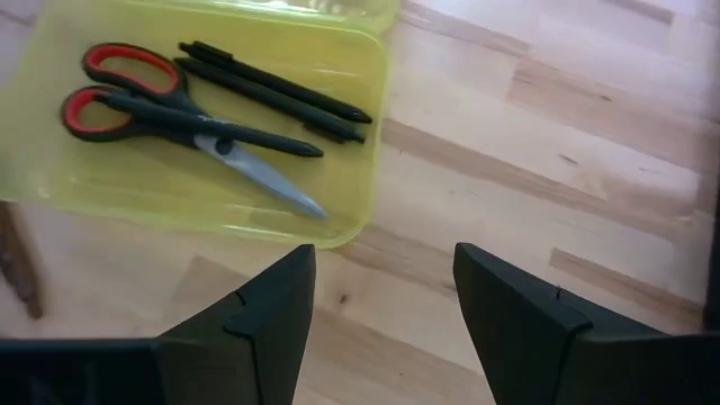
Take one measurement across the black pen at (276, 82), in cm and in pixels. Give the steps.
True size ≈ 14.5 cm
Edges: (181, 43), (371, 122)
Size in pixels = √((371 − 181)² + (122 − 43)²) = 206 px
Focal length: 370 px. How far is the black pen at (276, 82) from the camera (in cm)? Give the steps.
Depth = focal length × true size / size in pixels = 370 × 14.5 / 206 = 26.0 cm
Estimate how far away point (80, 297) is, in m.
0.215
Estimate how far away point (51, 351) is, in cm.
3.4
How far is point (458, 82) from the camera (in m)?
0.264
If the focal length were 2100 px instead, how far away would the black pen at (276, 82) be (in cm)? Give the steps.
Depth = focal length × true size / size in pixels = 2100 × 14.5 / 206 = 147.8 cm
